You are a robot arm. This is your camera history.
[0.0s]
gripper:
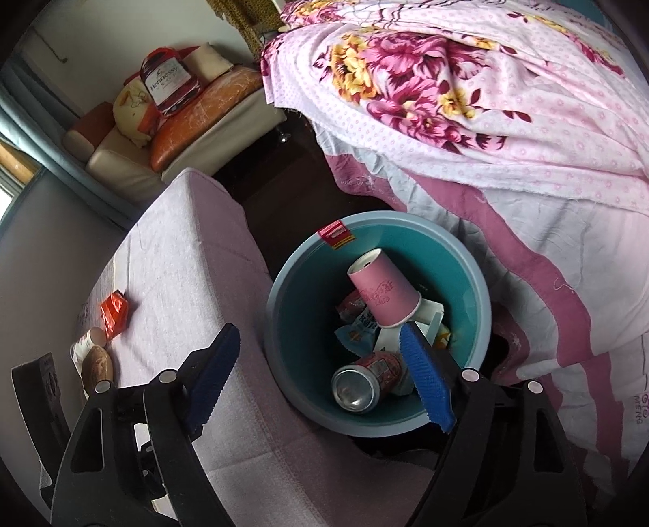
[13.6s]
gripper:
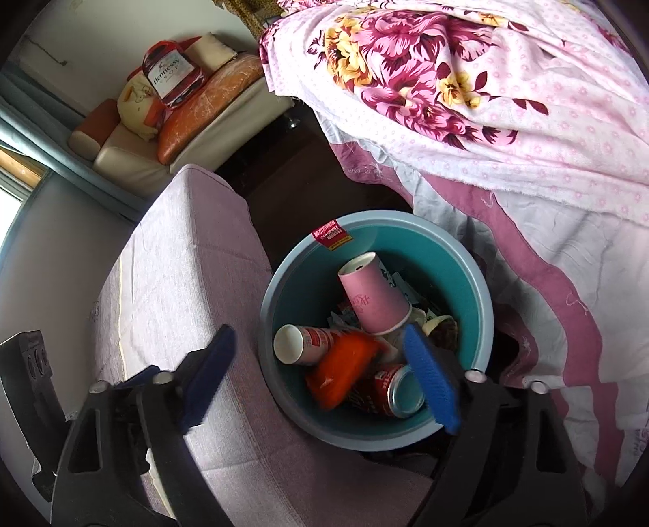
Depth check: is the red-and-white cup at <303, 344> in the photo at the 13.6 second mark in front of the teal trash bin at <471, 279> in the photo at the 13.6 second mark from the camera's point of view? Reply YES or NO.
NO.
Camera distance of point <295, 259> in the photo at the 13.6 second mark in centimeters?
Looking through the camera, point <295, 259> in the photo at the 13.6 second mark is about 28 centimeters away.
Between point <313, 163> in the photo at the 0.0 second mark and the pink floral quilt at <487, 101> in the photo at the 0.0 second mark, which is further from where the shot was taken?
Between point <313, 163> in the photo at the 0.0 second mark and the pink floral quilt at <487, 101> in the photo at the 0.0 second mark, the one that lies farther from the camera is point <313, 163> in the photo at the 0.0 second mark.
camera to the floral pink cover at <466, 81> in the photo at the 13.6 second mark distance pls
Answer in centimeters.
The distance from the camera to the floral pink cover at <466, 81> in the photo at the 13.6 second mark is 13 centimeters.
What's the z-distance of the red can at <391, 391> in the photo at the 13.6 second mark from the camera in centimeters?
The z-distance from the camera to the red can at <391, 391> in the photo at the 13.6 second mark is 20 centimeters.
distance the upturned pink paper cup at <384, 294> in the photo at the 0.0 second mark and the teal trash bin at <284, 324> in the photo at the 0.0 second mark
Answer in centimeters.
Measured in 3D, the distance from the upturned pink paper cup at <384, 294> in the photo at the 0.0 second mark to the teal trash bin at <284, 324> in the photo at the 0.0 second mark is 12 centimeters.
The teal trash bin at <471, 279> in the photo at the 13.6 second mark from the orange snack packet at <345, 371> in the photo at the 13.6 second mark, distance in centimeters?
The teal trash bin at <471, 279> in the photo at the 13.6 second mark and the orange snack packet at <345, 371> in the photo at the 13.6 second mark sit about 15 centimeters from each other.
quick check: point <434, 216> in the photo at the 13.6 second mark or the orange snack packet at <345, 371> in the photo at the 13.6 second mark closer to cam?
Comparing point <434, 216> in the photo at the 13.6 second mark and the orange snack packet at <345, 371> in the photo at the 13.6 second mark, the smaller distance from the camera belongs to the orange snack packet at <345, 371> in the photo at the 13.6 second mark.
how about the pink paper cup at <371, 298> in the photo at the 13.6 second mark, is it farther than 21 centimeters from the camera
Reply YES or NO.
YES.
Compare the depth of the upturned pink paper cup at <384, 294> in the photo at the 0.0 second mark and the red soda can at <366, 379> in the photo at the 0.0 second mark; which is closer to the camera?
Between the upturned pink paper cup at <384, 294> in the photo at the 0.0 second mark and the red soda can at <366, 379> in the photo at the 0.0 second mark, the one that comes first in depth is the red soda can.
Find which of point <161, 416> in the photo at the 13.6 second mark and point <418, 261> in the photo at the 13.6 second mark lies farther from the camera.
Of the two, point <161, 416> in the photo at the 13.6 second mark and point <418, 261> in the photo at the 13.6 second mark, the farther is point <418, 261> in the photo at the 13.6 second mark.
